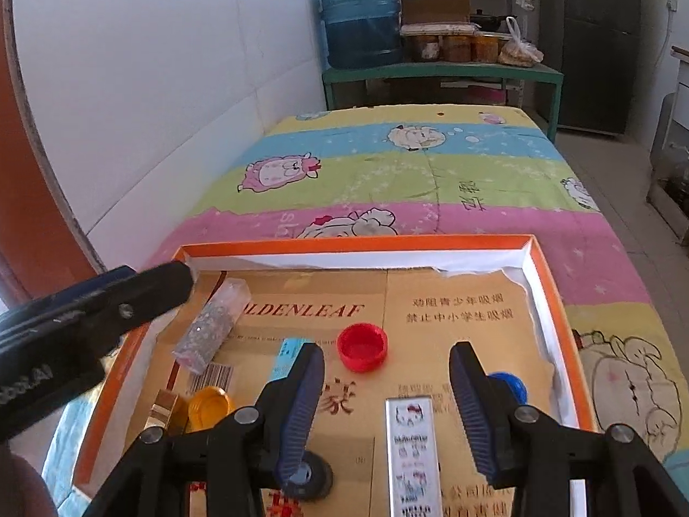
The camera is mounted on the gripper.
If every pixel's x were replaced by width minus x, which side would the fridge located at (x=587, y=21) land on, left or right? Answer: left
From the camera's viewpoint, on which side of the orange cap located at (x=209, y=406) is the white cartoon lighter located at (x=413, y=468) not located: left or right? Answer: left
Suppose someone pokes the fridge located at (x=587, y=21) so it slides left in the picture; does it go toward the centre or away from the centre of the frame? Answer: toward the centre
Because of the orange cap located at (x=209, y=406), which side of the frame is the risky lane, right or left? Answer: left
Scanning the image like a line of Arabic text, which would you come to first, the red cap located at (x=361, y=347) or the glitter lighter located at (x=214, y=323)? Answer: the red cap
